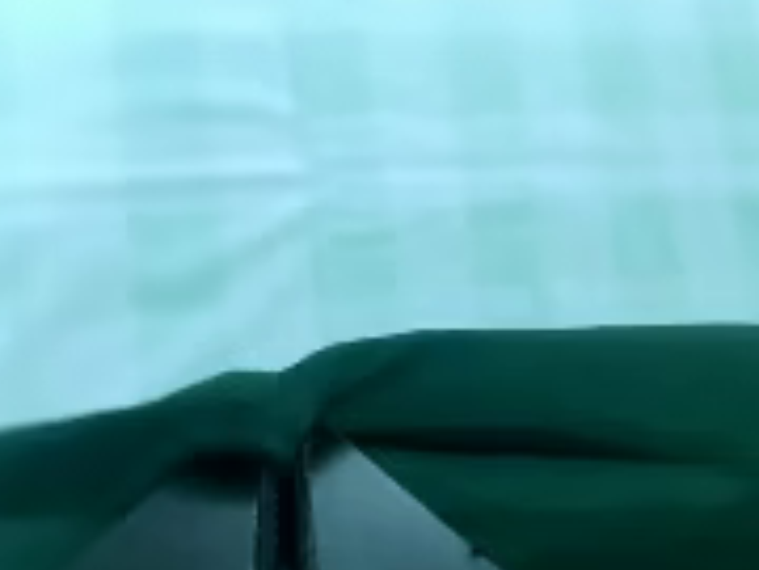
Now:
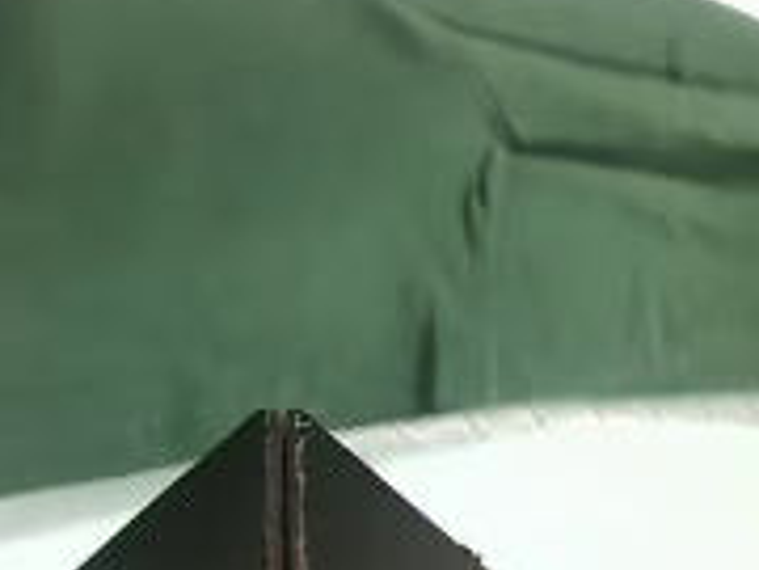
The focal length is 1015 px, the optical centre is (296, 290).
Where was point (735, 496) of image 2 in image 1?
out of view
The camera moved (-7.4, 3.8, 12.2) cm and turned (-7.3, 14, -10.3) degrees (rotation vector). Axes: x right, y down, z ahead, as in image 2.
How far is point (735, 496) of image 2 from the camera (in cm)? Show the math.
Match in image 1: out of view, so can't triangulate
Depth ≈ 44.1 cm
